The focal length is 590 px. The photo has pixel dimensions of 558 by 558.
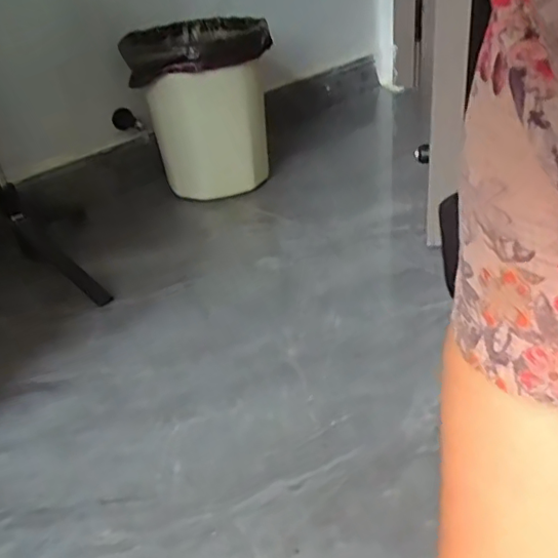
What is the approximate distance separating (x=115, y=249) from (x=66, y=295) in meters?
0.152

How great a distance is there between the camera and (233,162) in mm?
1154

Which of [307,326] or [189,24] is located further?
[189,24]

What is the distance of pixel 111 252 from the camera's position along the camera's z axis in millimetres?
1019

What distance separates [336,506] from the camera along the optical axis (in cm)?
56.0

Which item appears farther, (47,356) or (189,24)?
(189,24)

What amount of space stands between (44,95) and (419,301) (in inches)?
25.91

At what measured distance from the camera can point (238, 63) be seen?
1.031 m

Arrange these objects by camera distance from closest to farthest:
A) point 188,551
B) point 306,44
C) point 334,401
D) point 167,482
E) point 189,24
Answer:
point 188,551, point 167,482, point 334,401, point 189,24, point 306,44

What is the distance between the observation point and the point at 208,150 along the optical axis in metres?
1.111

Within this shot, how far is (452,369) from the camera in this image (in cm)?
23.9

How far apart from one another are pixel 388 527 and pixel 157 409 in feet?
0.976

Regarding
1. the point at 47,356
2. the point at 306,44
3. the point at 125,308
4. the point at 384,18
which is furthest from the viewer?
the point at 384,18

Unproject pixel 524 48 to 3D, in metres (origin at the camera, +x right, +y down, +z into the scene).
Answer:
(0.072, -0.068, 0.175)

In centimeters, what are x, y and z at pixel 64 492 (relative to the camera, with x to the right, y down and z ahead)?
(-22.0, 21.9, 60.7)

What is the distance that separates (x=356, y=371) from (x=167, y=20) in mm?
824

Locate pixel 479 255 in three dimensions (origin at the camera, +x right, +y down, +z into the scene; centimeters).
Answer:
(7.3, -0.8, 21.6)

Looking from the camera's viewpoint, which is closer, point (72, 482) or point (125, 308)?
point (72, 482)

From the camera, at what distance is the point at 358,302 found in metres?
0.847

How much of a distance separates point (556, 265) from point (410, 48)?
157.2 cm

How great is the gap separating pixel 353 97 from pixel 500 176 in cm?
153.4

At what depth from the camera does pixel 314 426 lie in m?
0.650

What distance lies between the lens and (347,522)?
544mm
